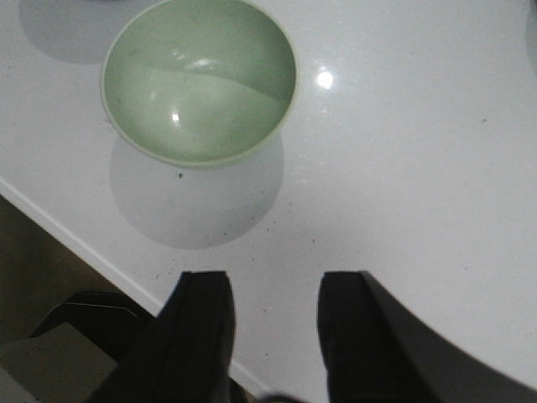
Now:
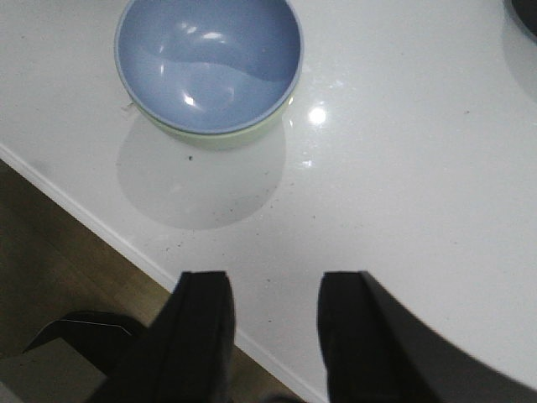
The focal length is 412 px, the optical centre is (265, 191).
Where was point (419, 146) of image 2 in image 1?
[430, 159]
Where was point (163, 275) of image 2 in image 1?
[153, 307]
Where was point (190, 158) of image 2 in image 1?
[179, 175]
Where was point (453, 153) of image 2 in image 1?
[467, 167]
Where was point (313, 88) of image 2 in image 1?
[314, 93]
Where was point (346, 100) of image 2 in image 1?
[349, 106]
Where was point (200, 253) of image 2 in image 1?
hidden
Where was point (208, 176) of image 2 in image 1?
[200, 196]
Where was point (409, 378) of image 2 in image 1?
on the gripper
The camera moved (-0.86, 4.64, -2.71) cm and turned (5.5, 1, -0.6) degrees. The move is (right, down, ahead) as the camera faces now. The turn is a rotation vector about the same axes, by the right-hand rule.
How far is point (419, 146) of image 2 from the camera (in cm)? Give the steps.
Same point in image 1: (430, 159)
Lens distortion: small
Corrected for the turn = (430, 159) rotated by (-5.5, -1, 0.6) degrees = (421, 200)
Disparity in y = 200 − 146 = 54 px
Pixels from centre = 200 − 191 = 9 px
Depth = (focal length × move down − pixels from centre × move ahead) ÷ disparity = (412 × 4.64 − 9 × (-2.71)) ÷ 54 = (1911.68 − (-24.39)) ÷ 54 = 1936.07 ÷ 54 = 35.9 cm
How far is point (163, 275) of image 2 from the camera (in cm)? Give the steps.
Same point in image 1: (153, 307)
Lens distortion: small
Corrected for the turn = (153, 307) rotated by (-5.5, -1, 0.6) degrees = (140, 350)
Disparity in y = 350 − 275 = 75 px
Pixels from centre = 350 − 191 = 159 px
Depth = (focal length × move down − pixels from centre × move ahead) ÷ disparity = (412 × 4.64 − 159 × (-2.71)) ÷ 75 = (1911.68 − (-430.89)) ÷ 75 = 2342.57 ÷ 75 = 31.2 cm
